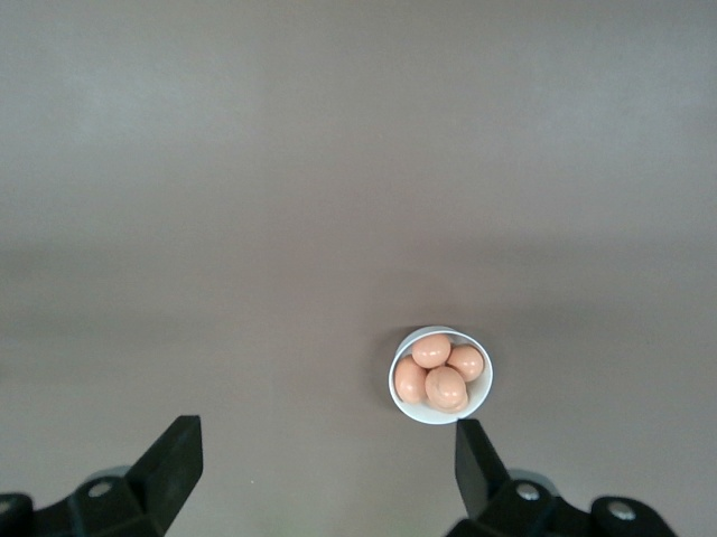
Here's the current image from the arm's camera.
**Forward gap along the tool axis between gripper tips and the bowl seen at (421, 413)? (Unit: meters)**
0.320 meters.

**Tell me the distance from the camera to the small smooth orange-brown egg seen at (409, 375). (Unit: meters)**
0.488 meters.

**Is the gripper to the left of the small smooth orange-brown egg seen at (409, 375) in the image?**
Yes.

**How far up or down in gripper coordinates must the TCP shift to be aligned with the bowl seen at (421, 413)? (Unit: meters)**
0.144 meters down.

